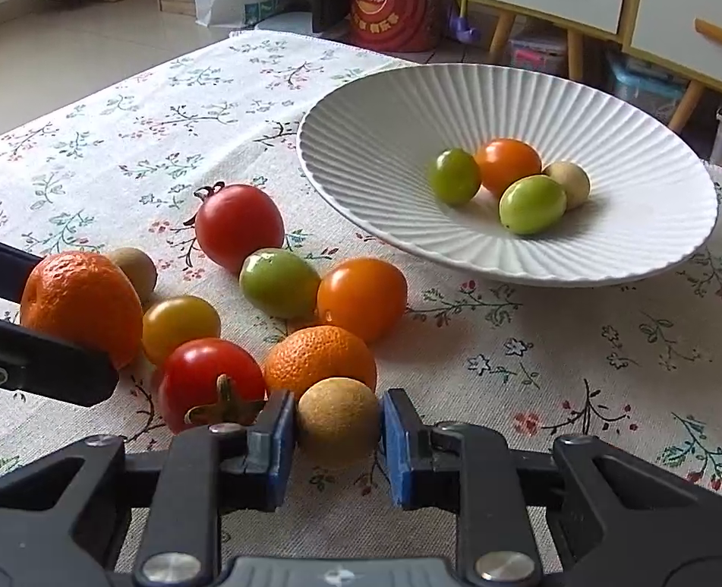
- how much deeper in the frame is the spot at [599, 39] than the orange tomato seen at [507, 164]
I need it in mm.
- 790 mm
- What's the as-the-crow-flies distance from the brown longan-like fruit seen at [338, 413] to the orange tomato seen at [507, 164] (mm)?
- 185 mm
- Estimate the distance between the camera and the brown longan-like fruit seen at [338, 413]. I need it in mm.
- 131 mm
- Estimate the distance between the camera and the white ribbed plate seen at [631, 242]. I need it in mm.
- 227 mm
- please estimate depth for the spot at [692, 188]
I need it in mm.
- 241 mm
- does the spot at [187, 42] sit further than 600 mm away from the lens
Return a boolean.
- true
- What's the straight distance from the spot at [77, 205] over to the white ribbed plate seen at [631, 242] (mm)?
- 285 mm
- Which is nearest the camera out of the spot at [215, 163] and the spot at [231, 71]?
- the spot at [215, 163]
